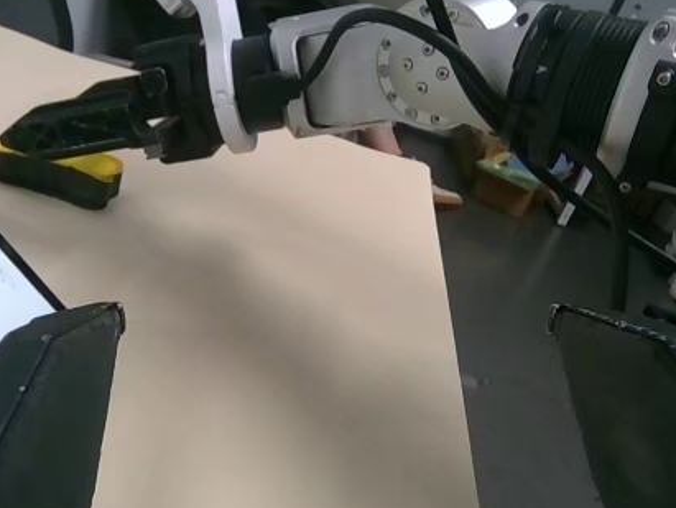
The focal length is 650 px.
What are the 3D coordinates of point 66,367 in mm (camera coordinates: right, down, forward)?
(-33, 14, 75)

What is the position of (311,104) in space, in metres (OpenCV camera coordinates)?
(-0.014, -0.078, 0.341)

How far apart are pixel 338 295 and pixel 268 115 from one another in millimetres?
133

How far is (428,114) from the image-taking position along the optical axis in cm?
32.6

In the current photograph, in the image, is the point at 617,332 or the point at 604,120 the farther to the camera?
the point at 604,120

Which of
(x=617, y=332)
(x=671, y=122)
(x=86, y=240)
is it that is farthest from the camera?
(x=86, y=240)

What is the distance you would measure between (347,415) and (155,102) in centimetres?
19.0

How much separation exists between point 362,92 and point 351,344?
0.464ft

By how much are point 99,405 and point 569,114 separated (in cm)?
24.8

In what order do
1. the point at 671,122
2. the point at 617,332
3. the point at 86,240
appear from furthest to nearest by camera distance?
the point at 86,240, the point at 671,122, the point at 617,332

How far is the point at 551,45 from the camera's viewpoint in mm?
284

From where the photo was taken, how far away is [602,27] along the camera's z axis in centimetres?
27.6

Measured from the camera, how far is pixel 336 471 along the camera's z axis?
0.292 m

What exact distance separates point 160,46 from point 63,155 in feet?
0.293

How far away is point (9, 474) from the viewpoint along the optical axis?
0.197ft

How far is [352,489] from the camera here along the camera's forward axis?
0.941 ft

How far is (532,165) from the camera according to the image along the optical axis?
308 mm

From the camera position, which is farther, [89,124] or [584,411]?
[89,124]

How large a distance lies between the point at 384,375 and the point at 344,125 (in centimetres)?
13.8

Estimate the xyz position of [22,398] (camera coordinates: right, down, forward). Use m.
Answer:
(-0.032, 0.015, 0.064)

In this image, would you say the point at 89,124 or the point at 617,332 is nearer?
the point at 617,332

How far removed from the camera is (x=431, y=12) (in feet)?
0.987

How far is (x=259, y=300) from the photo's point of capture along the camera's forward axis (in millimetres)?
381
